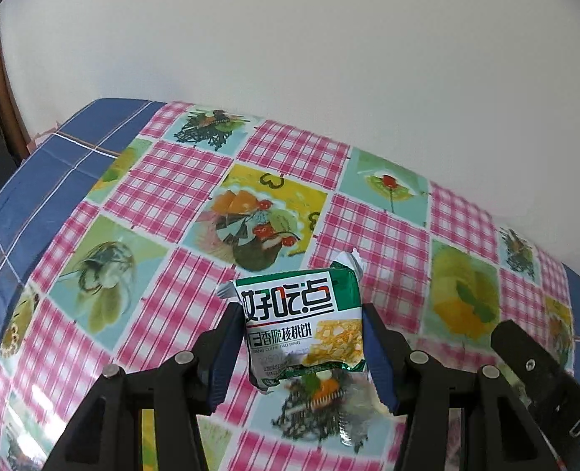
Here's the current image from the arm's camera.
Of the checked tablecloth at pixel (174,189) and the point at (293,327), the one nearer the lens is the point at (293,327).
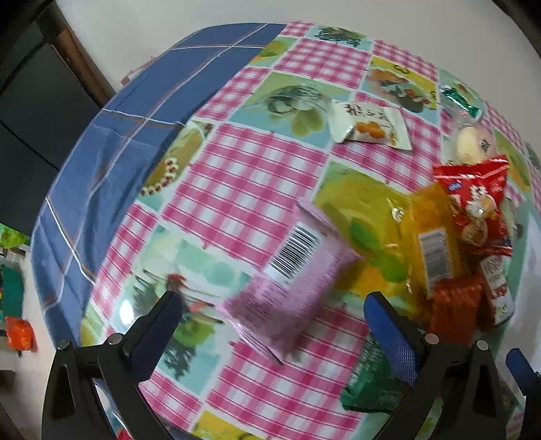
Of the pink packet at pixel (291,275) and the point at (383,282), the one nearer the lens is the pink packet at pixel (291,275).
